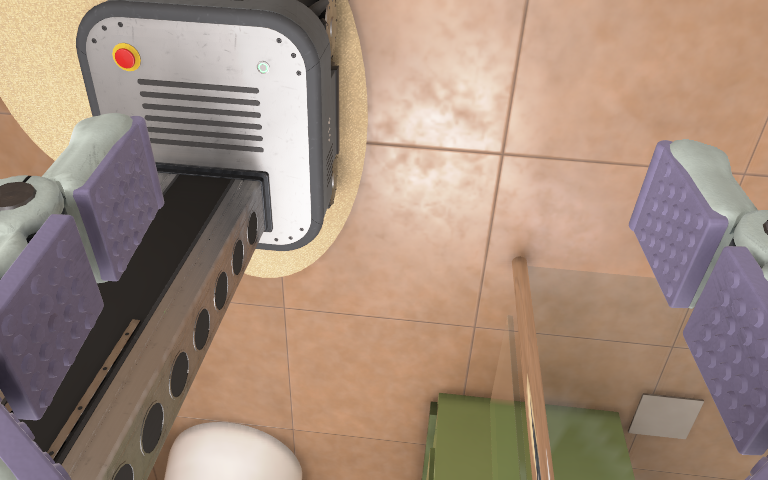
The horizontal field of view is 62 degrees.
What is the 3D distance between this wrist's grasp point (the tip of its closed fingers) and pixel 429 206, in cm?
131.0

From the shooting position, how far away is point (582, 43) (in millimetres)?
1201

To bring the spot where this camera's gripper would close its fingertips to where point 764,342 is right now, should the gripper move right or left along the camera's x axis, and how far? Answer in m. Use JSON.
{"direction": "right", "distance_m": 0.053}

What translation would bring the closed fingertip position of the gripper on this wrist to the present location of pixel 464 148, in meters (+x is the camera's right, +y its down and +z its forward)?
(0.169, -0.180, 1.213)

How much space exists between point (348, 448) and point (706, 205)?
1.990 metres

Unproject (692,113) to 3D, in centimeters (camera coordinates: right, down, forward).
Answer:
(61.1, -25.1, 125.5)

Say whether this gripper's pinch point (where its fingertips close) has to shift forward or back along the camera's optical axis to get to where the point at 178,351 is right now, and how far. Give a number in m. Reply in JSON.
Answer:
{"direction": "forward", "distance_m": 0.682}

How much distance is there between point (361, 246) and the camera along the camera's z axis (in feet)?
5.018

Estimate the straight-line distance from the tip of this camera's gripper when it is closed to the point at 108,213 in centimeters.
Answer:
5.9

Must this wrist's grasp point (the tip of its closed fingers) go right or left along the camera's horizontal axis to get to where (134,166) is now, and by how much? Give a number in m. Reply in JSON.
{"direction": "left", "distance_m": 0.054}

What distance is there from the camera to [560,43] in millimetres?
1205

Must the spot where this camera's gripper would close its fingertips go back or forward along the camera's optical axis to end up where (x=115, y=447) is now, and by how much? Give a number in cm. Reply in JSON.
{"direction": "forward", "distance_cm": 53.5}

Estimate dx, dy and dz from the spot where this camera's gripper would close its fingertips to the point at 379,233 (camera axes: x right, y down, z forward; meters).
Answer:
(-0.014, 0.000, 1.363)

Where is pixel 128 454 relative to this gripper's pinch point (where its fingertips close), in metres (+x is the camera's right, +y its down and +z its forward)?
(-0.286, 0.253, 0.562)

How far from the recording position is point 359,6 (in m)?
1.206

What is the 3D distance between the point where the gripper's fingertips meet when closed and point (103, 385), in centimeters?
71.1

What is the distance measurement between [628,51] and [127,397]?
104.3 cm

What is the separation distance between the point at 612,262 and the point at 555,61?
512mm

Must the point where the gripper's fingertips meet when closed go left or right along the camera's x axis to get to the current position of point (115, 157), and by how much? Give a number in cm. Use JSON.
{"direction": "left", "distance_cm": 5.4}

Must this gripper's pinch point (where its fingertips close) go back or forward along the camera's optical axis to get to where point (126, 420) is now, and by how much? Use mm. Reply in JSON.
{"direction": "forward", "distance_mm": 562}
